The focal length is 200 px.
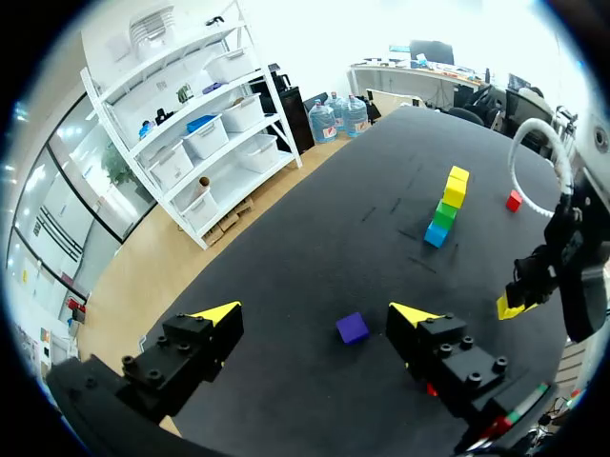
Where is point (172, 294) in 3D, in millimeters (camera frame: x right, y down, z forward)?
(-1136, 501, 1270)

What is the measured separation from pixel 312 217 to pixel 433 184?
0.857ft

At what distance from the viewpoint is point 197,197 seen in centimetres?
129.2

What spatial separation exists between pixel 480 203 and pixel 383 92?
1.286m

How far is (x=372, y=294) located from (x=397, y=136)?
46.1 centimetres

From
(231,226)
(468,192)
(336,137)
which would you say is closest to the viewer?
(468,192)

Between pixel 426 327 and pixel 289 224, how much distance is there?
328 millimetres

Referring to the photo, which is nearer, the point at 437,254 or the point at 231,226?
the point at 437,254

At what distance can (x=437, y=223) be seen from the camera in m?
0.257

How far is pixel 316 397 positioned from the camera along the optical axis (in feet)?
0.618

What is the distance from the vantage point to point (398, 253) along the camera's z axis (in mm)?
286

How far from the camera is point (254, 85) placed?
1427 millimetres

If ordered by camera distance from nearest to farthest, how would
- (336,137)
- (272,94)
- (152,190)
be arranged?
(152,190) → (272,94) → (336,137)

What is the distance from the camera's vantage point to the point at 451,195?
23.0 centimetres

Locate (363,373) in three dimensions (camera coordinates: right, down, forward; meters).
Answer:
(0.061, 0.174, 0.197)

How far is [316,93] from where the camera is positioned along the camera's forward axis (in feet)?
6.946

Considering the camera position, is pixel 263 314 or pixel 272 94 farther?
pixel 272 94

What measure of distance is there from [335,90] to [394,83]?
1.046 metres

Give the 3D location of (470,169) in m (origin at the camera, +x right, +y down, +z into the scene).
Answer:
(0.375, -0.151, 0.356)

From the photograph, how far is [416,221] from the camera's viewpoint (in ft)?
1.026

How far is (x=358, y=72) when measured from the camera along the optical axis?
2248 millimetres

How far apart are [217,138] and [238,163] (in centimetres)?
57.7

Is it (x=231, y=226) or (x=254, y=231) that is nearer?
(x=254, y=231)
